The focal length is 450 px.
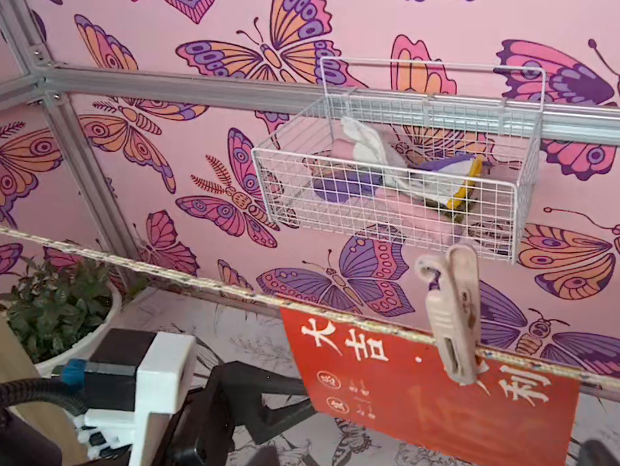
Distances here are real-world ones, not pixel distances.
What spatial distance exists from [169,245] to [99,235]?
0.425 ft

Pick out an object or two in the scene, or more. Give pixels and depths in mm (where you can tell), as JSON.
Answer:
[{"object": "red-orange postcard", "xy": [423, 409], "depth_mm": 224}, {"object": "twine string", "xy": [144, 267]}]

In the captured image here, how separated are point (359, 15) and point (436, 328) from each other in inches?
18.02

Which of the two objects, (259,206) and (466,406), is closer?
(466,406)

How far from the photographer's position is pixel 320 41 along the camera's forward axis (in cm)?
57.9

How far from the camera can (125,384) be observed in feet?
0.900

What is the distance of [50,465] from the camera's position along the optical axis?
0.320m

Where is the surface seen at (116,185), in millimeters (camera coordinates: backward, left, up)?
(-956, 339, 86)

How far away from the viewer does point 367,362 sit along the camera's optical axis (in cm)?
22.4

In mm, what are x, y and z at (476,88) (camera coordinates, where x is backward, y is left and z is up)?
(-502, -196, 160)

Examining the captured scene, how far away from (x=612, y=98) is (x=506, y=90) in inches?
4.59

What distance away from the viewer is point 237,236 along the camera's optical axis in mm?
868

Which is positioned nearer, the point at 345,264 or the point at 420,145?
the point at 420,145

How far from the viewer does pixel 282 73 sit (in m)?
0.633

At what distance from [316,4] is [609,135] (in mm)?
371

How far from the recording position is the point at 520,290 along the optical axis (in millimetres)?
616

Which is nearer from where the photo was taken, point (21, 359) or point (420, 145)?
point (21, 359)

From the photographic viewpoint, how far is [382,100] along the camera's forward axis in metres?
0.536
